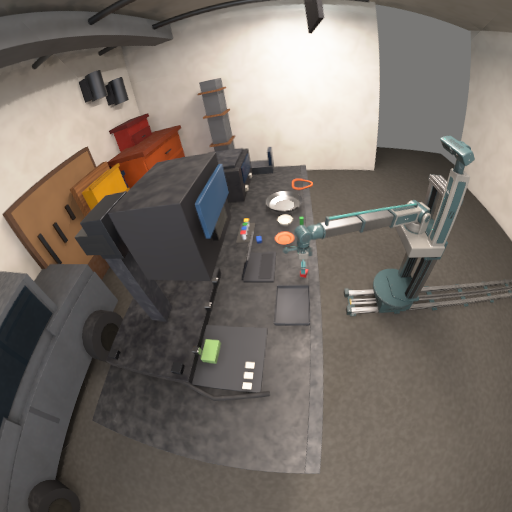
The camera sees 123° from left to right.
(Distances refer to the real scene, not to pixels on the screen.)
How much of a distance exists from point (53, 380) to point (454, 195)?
121.06 inches

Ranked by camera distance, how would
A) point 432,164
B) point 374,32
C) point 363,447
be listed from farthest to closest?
1. point 432,164
2. point 374,32
3. point 363,447

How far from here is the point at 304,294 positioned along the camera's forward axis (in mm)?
1264

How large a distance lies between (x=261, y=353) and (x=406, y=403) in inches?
54.27

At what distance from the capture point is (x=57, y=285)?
5.557 ft

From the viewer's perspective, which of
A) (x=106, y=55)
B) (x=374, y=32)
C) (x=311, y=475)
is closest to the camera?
(x=311, y=475)

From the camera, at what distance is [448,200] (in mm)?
1032

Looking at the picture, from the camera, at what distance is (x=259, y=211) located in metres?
1.896

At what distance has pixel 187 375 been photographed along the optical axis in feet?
3.136

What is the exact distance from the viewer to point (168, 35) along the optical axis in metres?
2.323

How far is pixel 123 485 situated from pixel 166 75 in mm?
5436

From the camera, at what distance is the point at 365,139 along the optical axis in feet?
11.858

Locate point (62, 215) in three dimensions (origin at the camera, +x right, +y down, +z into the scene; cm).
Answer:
(-229.1, -47.9, 214.8)

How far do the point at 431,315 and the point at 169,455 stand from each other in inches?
103.12

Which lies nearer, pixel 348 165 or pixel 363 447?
pixel 363 447

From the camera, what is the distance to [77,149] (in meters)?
2.394

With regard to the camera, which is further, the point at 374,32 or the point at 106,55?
the point at 106,55

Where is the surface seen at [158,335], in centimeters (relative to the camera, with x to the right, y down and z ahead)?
(-50.7, 41.4, 112.5)

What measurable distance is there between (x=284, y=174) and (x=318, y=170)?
85.97 inches

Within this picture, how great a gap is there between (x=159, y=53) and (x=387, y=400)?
5.492 meters

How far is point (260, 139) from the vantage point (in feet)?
12.875

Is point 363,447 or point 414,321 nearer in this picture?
point 363,447

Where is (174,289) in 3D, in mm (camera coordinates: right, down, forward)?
(-480, 197, 1341)
